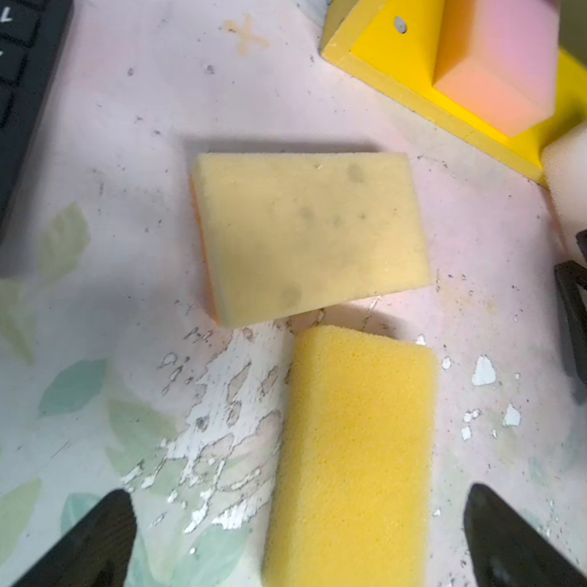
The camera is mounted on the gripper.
> Does the width of the tan sponge seen at (311, 234) fall short of 5 inches? Answer yes or no.
Yes.
> Which direction in the image, down or up, should the tan sponge seen at (311, 234) be moved toward the yellow sponge seen at (355, 453)?
Down.
